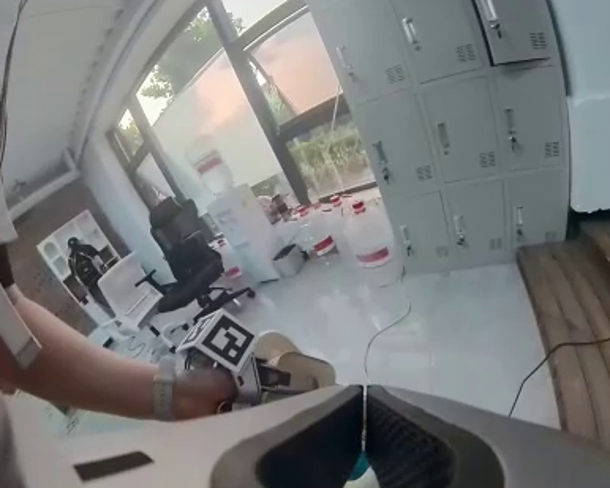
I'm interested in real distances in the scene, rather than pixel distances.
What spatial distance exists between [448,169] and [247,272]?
1899 millimetres

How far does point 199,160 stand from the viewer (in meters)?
1.88

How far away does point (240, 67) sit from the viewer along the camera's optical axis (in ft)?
6.01

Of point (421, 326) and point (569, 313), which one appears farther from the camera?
point (421, 326)

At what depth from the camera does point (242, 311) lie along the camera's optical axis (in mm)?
1998

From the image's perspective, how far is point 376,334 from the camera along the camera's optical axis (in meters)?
1.09

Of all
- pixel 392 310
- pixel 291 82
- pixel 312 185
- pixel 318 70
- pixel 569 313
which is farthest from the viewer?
pixel 312 185

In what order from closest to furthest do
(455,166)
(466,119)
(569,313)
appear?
(569,313) → (466,119) → (455,166)

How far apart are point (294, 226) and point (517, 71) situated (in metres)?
1.76

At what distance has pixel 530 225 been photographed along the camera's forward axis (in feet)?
2.73

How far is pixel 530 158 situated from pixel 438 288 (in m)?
0.79

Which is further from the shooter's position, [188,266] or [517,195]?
[188,266]

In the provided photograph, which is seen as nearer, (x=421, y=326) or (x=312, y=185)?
(x=421, y=326)

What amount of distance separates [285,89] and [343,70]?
1.13 m

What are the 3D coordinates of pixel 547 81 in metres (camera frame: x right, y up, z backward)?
(0.870, 0.686, -0.534)

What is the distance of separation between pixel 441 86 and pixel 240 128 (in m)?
1.89

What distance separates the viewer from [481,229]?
0.98 meters

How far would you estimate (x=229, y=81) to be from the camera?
2.01 meters

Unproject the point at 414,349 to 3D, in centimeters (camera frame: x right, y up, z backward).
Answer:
(46.2, -46.1, -89.3)

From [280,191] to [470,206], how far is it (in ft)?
5.93

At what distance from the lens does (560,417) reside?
1.092 ft

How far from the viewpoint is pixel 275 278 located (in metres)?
2.20

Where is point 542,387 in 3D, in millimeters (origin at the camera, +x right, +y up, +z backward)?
(765, -476, -451)
